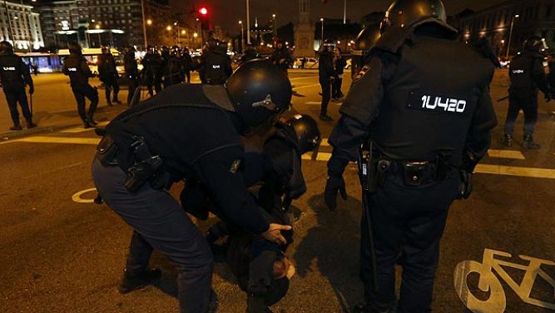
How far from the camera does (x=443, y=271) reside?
309 centimetres

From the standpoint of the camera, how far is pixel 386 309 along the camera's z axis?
240 centimetres

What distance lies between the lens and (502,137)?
7670mm

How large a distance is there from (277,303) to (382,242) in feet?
3.16

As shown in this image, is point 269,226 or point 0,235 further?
point 0,235

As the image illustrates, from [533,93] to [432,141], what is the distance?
599 centimetres

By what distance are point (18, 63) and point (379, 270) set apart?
9.73m

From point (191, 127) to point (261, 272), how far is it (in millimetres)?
1051

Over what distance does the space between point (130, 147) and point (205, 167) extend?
1.48 feet

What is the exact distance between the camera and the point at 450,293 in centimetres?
281

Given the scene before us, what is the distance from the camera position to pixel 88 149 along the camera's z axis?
744 cm

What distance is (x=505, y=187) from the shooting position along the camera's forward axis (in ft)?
16.3

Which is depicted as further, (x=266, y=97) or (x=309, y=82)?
(x=309, y=82)

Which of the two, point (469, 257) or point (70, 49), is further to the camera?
point (70, 49)

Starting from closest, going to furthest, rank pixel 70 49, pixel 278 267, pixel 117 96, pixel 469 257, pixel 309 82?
pixel 278 267 < pixel 469 257 < pixel 70 49 < pixel 117 96 < pixel 309 82

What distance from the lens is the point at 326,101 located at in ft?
33.1

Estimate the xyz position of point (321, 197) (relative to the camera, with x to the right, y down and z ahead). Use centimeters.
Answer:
(56, 52, 479)

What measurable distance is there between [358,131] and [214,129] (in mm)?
756

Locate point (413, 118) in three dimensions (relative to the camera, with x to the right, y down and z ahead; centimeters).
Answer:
(73, -20, 202)

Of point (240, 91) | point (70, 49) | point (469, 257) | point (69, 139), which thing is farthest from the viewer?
point (70, 49)

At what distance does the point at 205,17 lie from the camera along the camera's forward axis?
868 inches

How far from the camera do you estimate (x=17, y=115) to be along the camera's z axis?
30.3 feet

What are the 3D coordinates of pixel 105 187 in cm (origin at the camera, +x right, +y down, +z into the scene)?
(-96, 17, 220)
